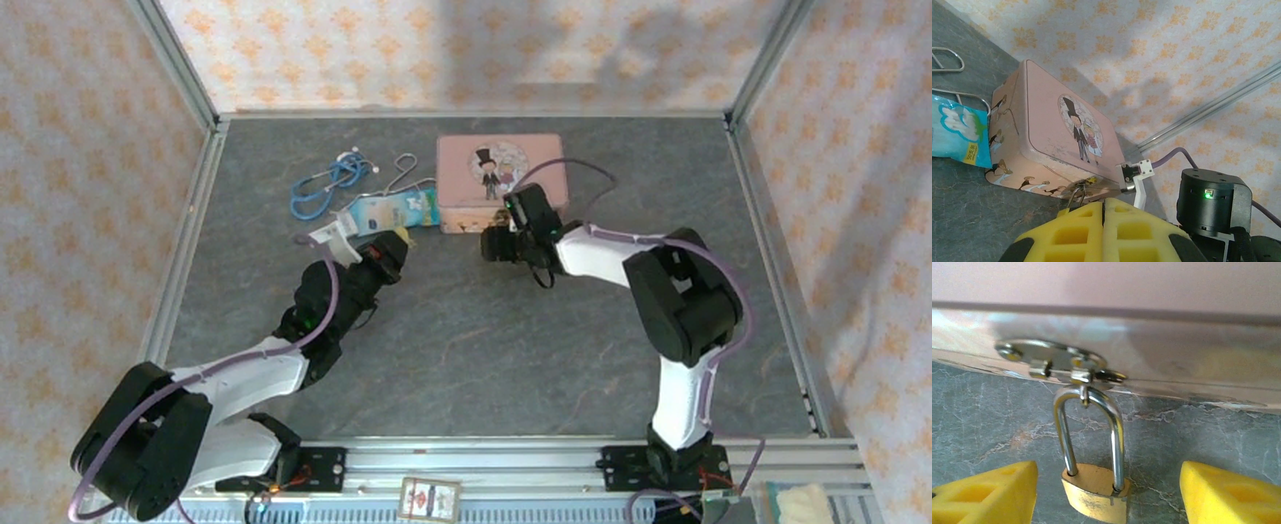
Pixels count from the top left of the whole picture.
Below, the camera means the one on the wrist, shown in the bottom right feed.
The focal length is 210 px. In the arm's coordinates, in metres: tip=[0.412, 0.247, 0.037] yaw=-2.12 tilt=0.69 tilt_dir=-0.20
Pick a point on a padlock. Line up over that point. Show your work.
Padlock: pixel (1094, 496)
Going straight down, the gripper lands at: (1110, 470)
Offset right in the image ≈ -0.004 m
Offset up in the image ≈ -0.008 m
Image right, in the arm's axes = (cos(yaw), sin(yaw)) = (cos(-2.12), sin(-2.12)) = (-0.522, -0.853)
Image up, in the arm's axes = (-sin(yaw), cos(yaw)) = (0.853, -0.522)
Move = offset right · image right + offset up · image up = -0.004 · (-0.522, -0.853) + (-0.008) · (0.853, -0.522) = (-0.005, 0.008) m
New position = tip + move = (0.412, 0.247) + (-0.005, 0.008) = (0.407, 0.255) m
Distance to move = √((-0.005)² + 0.008²) = 0.009 m
Already lined up (within 0.02 m)? 0.009 < 0.02, so yes
